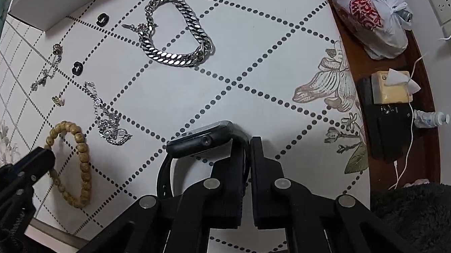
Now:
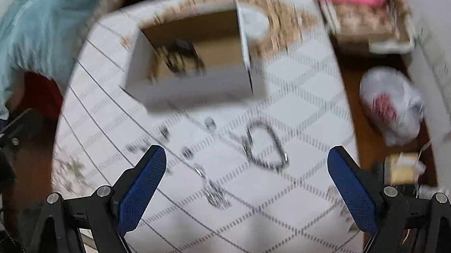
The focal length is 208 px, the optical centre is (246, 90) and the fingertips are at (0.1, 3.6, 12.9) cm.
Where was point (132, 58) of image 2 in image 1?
out of view
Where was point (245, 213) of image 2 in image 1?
[154, 149]
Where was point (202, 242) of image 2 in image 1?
[109, 205]
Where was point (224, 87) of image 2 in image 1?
out of view
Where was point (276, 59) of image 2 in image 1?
out of view
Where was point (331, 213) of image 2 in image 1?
[311, 134]
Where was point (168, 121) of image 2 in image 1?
[63, 36]
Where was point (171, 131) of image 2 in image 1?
[63, 45]
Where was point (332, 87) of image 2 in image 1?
out of view
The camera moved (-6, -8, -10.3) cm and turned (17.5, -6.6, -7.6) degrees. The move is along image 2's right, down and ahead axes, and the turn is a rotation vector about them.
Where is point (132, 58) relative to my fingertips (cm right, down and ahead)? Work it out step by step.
Same point in image 1: out of view, so can't triangulate
Depth ~ 28.0 cm
Right of the camera ~ -17.5 cm
Down from the camera ~ -4.9 cm
From the fingertips = (right, down, depth) - fingertips = (-17.5, -4.9, 28.0) - (0.1, 3.6, 12.9) = (-17.6, -8.5, 15.1) cm
Between the fingers? no
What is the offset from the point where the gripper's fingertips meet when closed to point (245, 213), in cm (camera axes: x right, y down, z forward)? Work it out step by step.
Same point in image 1: (154, 149)
Lens distortion: too large to triangulate
Depth ~ 22.8 cm
Right of the camera ~ -0.1 cm
Down from the camera ~ 15.5 cm
From the fingertips = (right, down, depth) - fingertips = (-0.1, 15.5, 22.8) - (0.1, 3.6, 12.9) = (-0.2, 11.9, 9.9) cm
Between the fingers? no
